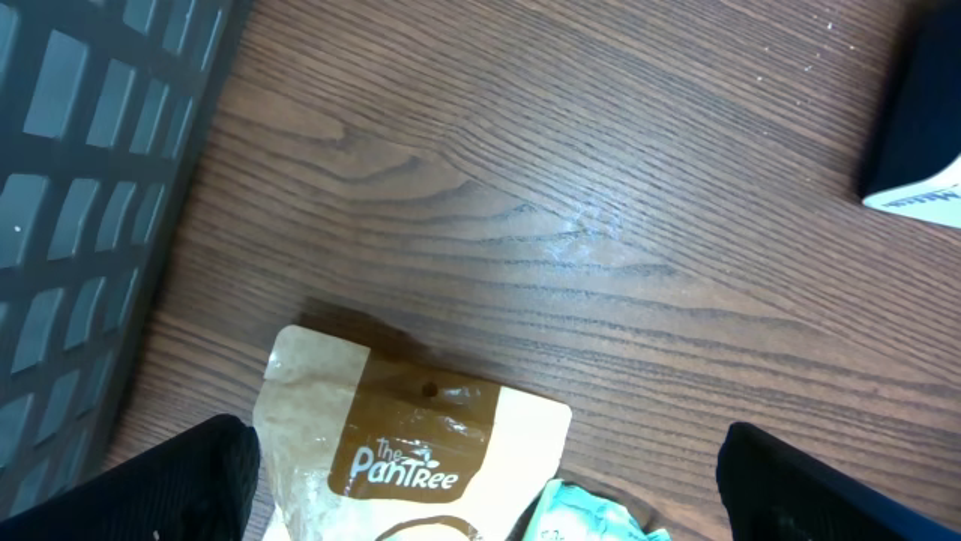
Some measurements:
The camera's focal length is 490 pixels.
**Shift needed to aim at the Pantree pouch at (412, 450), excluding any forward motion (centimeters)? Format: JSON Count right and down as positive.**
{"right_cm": -3.2, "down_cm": 10.3}

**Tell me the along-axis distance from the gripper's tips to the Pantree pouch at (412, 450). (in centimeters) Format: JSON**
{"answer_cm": 9.7}

